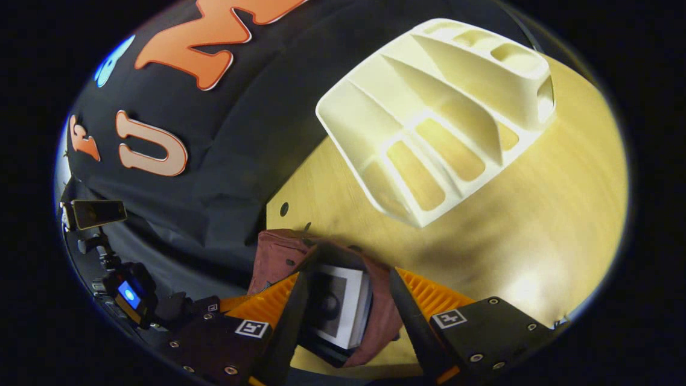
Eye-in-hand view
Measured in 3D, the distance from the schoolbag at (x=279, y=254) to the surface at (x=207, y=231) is fifty centimetres.
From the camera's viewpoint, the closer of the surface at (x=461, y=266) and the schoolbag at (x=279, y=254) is the surface at (x=461, y=266).
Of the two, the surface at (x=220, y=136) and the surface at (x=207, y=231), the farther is the surface at (x=207, y=231).
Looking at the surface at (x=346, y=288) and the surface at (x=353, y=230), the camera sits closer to the surface at (x=346, y=288).
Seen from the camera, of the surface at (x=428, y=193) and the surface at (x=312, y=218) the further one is the surface at (x=312, y=218).
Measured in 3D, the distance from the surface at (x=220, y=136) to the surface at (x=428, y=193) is fifty-two centimetres.
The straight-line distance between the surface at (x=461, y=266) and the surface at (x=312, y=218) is thirty-eight centimetres.
